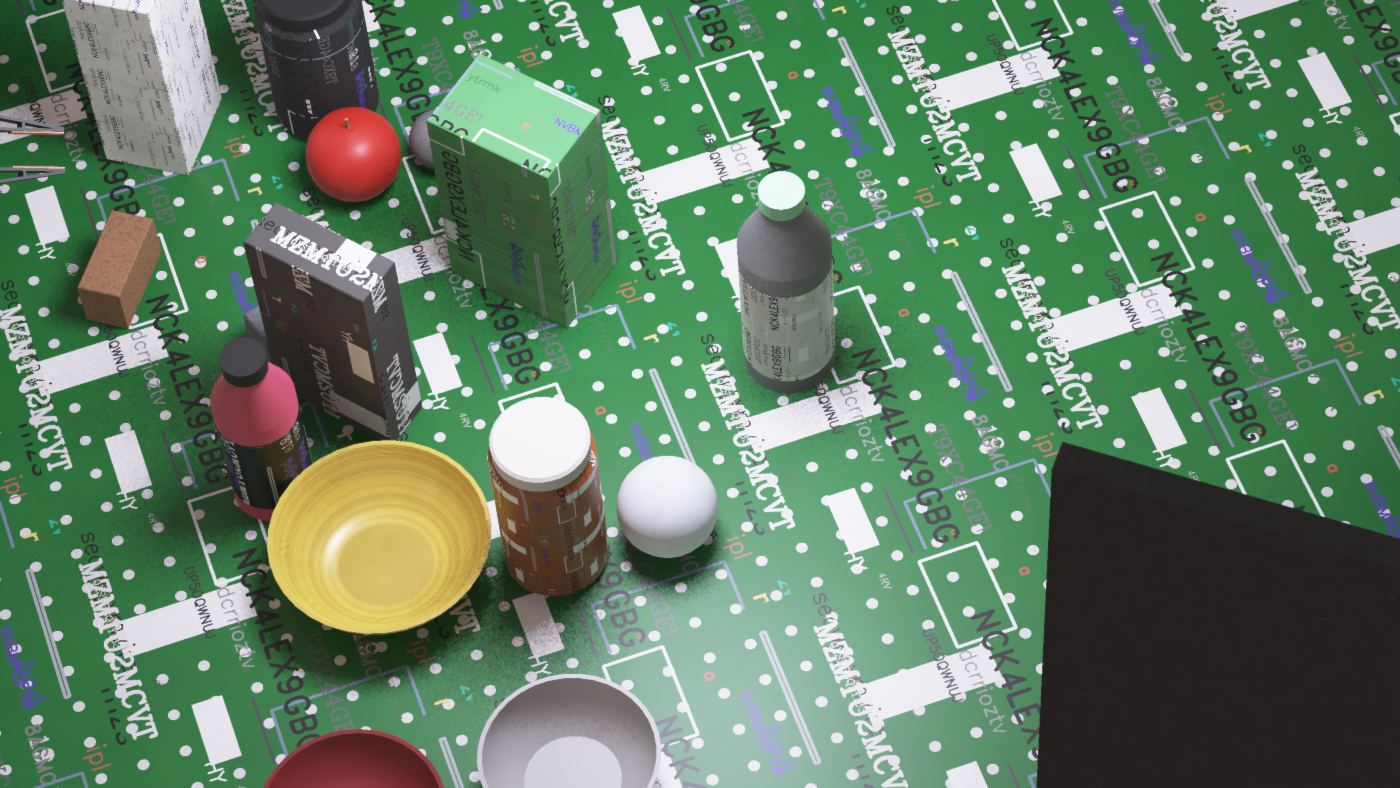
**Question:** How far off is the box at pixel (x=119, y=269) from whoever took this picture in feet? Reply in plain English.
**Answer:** It's about 9.2ft away.

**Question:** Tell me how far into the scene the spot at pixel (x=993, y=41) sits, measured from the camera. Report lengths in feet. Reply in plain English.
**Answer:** Roughly 9.6ft.

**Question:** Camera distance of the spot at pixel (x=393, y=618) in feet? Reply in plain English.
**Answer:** The depth is 8.8ft.

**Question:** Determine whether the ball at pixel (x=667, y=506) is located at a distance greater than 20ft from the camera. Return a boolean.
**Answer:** False

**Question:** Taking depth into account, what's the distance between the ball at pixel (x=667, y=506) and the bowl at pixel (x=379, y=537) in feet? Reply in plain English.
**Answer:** I'd say 0.7ft.

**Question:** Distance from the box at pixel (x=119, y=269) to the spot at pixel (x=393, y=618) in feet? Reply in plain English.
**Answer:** ~1.1ft

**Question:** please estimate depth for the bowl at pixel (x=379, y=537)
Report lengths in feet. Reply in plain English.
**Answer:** I'd estimate 8.9ft.

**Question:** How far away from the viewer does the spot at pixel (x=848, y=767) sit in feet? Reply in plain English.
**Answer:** The depth is 8.5ft.

